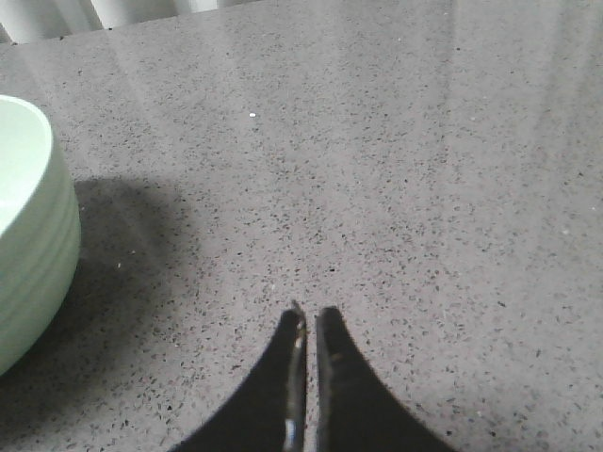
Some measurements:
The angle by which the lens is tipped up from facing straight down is 44°.
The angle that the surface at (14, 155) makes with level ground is 70°.
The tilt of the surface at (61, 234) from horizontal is 73°.
